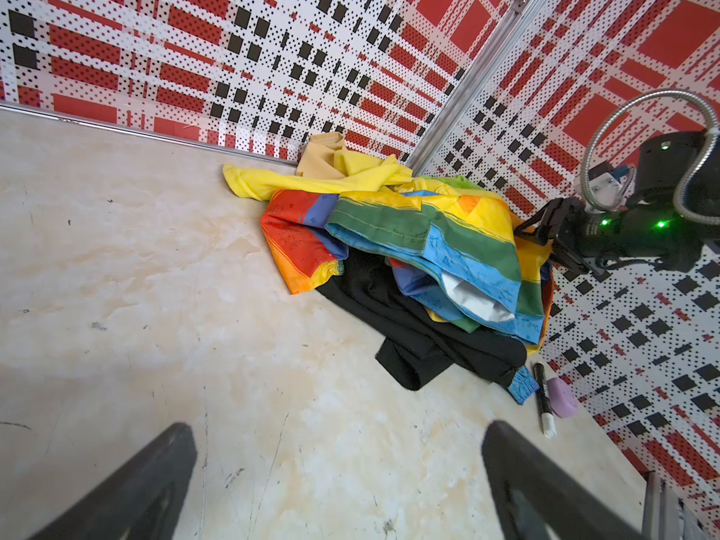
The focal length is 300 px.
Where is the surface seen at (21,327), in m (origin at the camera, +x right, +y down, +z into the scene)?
(-0.241, 0.038, 0.197)

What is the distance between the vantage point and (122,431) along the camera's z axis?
19.5 centimetres

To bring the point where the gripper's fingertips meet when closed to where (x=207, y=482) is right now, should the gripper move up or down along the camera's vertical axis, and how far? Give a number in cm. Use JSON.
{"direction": "down", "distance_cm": 8.8}

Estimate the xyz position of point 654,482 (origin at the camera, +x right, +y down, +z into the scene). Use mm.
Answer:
(474, 322, 534)

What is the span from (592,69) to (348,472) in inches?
28.96

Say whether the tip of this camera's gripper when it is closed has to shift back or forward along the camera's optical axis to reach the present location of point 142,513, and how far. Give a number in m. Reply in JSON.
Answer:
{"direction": "back", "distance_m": 0.022}

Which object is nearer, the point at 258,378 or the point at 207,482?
the point at 207,482

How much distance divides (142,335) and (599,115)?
76.4cm

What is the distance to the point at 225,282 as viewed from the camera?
0.317m

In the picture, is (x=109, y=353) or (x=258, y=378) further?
(x=258, y=378)

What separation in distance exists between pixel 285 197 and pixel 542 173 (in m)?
0.534

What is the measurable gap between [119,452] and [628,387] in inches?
29.27

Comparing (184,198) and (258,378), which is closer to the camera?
(258,378)

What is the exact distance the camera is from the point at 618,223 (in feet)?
1.281

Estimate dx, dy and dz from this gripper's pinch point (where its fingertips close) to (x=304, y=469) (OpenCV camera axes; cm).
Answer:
(-3.8, 10.2, 15.2)

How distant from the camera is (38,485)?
0.524 ft

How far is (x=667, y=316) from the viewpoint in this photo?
0.538 meters

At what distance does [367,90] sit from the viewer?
1.998ft

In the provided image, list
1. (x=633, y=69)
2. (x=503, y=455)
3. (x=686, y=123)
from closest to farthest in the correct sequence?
1. (x=503, y=455)
2. (x=686, y=123)
3. (x=633, y=69)

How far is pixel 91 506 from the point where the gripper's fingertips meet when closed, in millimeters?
59

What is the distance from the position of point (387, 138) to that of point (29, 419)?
0.729 meters

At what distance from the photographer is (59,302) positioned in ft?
0.721

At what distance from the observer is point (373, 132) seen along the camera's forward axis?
69.9 cm

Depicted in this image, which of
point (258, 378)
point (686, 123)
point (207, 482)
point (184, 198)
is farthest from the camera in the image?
point (686, 123)

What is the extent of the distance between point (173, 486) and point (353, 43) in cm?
61.7

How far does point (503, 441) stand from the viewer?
0.086m

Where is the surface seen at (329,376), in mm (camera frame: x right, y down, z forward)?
(-33, 104, 317)
